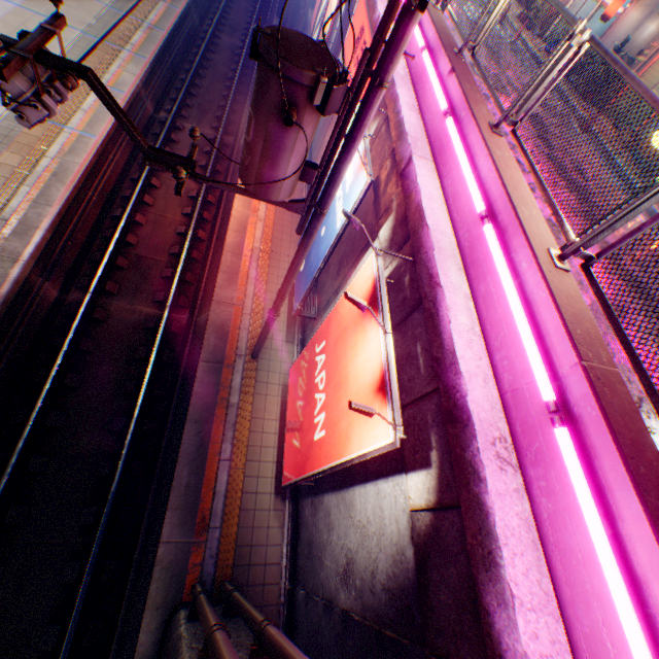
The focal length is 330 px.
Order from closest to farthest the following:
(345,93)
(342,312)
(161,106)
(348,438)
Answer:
(345,93), (348,438), (342,312), (161,106)

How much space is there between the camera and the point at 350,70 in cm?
1025

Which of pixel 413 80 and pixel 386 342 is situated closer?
pixel 386 342

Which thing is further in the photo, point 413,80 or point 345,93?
point 413,80

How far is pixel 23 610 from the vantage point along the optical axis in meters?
6.35

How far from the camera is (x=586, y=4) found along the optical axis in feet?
56.4

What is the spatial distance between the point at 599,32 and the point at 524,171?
62.7 feet

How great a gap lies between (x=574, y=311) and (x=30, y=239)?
11.7 m

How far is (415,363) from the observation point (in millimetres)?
4281

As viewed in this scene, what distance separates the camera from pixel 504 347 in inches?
137

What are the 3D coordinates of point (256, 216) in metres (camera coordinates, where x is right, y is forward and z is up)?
(-2.66, 12.08, 4.13)

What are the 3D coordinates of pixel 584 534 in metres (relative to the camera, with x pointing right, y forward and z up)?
(1.91, 2.47, -1.54)

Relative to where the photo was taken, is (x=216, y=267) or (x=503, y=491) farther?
(x=216, y=267)

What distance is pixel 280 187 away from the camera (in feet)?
14.2

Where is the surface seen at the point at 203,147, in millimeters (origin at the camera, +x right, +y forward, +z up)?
(-5602, 14633, 8071)

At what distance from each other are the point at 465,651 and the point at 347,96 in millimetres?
5491

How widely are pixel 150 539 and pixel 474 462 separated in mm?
7741

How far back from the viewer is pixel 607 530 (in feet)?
7.69

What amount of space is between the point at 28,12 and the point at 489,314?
20215 millimetres

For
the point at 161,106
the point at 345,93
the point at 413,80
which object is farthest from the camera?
the point at 161,106

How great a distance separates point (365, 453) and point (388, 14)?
456 cm

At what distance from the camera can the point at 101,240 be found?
10.7 metres

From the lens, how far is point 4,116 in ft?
33.2
